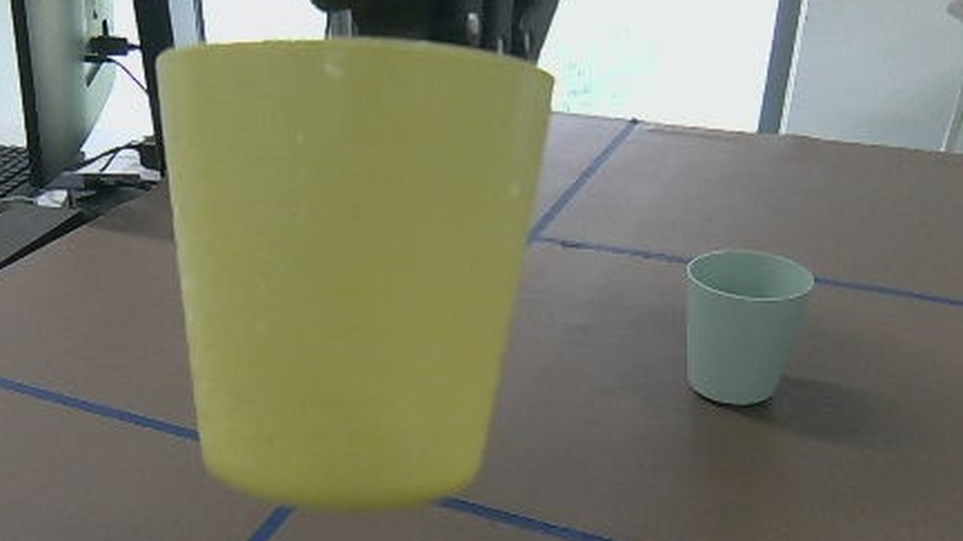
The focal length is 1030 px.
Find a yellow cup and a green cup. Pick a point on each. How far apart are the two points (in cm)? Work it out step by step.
Yellow cup: at (352, 179), depth ≈ 15.9 cm
Green cup: at (748, 297), depth ≈ 69.4 cm
Gap in the image plane ≈ 25.4 cm
Depth gap = 69.4 - 15.9 = 53.5 cm
Straight-line distance = √(gap in the image plane² + depth gap²) = √(25.4² + 53.5²) = 59.2 cm
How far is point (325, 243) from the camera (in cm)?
16.4
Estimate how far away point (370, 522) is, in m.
0.59
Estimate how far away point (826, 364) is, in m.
0.73
